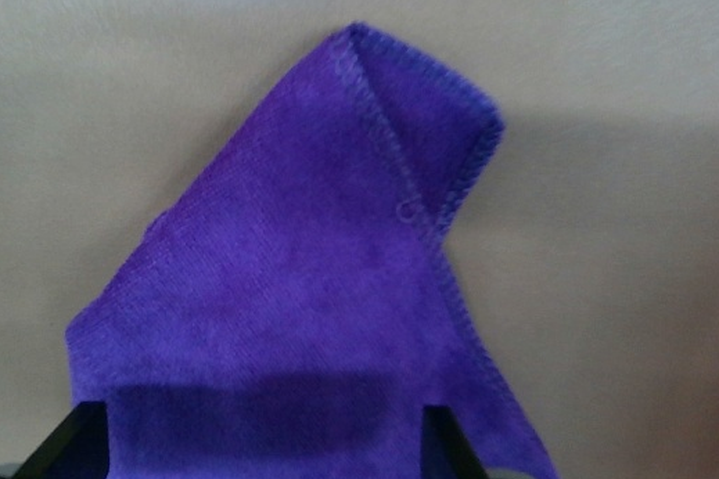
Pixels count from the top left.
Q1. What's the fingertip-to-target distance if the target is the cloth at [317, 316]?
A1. approx 0.036m

